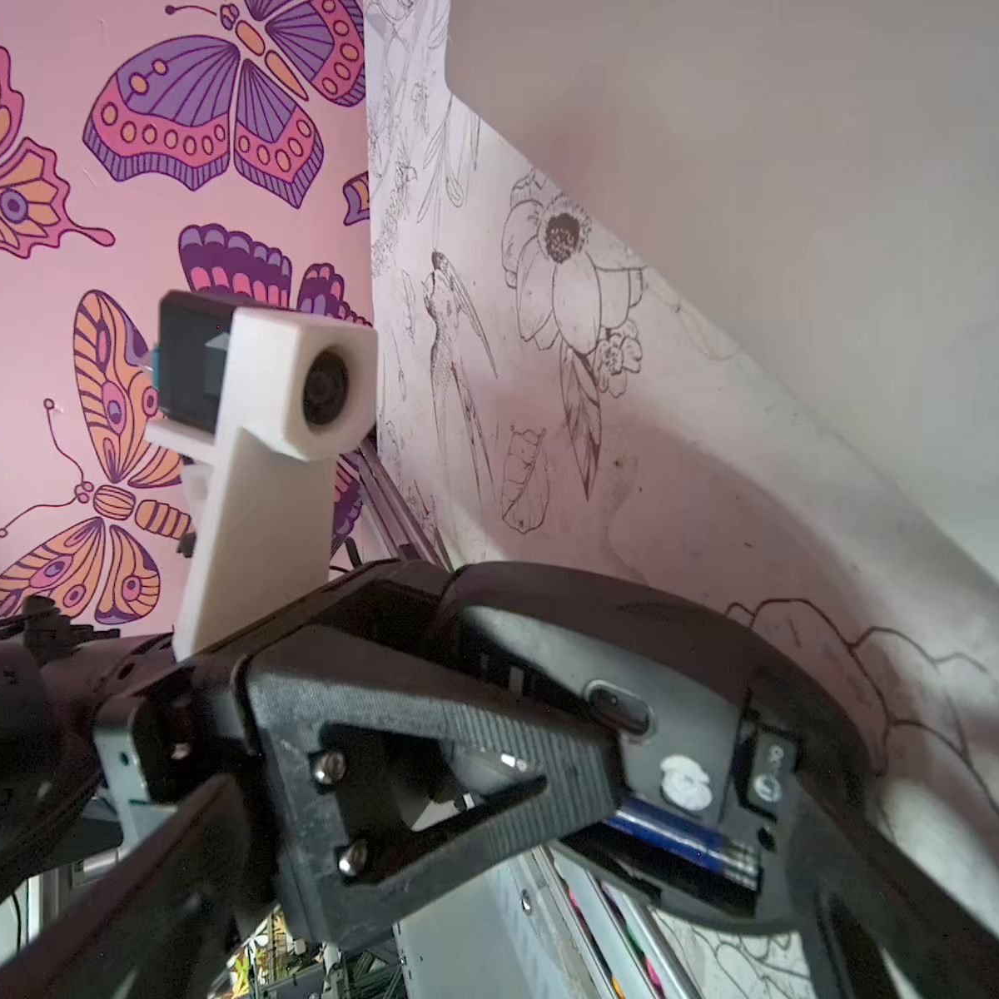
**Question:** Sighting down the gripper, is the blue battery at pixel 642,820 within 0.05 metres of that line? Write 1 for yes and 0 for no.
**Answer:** 1

